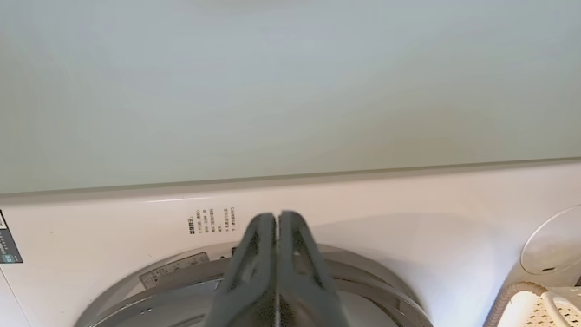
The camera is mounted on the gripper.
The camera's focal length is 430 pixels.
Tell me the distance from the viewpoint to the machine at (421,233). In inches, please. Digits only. 18.0
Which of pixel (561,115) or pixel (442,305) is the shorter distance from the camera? pixel (561,115)
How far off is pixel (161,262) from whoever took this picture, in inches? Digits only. 16.4
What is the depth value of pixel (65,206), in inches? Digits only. 14.4
